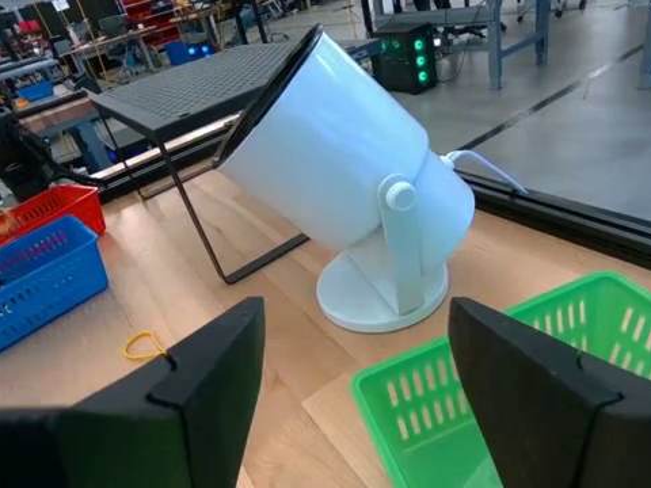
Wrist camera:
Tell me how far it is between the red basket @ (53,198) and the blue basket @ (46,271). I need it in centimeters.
25.0 cm
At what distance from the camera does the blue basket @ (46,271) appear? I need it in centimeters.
40.5 cm
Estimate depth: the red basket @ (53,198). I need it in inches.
23.9 in
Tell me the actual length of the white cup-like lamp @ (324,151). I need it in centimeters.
19.6 cm
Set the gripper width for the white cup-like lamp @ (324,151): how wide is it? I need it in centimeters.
9.7 cm
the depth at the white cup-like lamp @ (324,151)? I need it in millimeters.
235 mm
